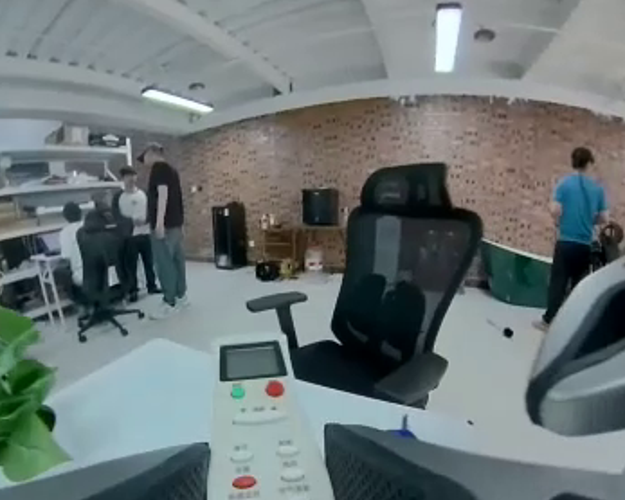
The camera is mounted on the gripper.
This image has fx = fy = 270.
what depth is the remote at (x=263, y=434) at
~8.3 centimetres

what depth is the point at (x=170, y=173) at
~221.2 centimetres

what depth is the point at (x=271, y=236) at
~420.9 centimetres

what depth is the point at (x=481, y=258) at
~328.8 centimetres

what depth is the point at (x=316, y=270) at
~402.3 centimetres

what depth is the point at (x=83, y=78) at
~229.3 centimetres

